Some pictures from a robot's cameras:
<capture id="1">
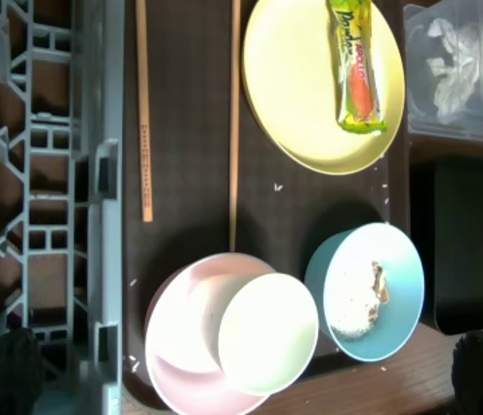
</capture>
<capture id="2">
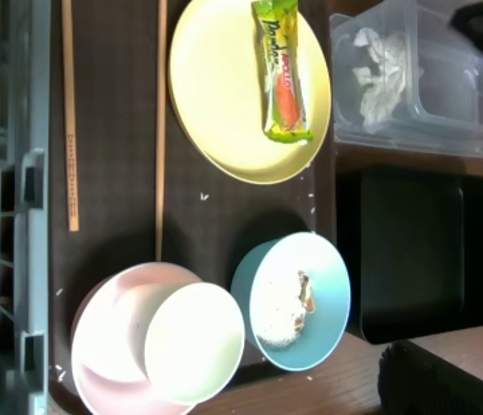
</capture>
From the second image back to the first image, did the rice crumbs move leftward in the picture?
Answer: no
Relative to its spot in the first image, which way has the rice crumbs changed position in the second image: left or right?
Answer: left
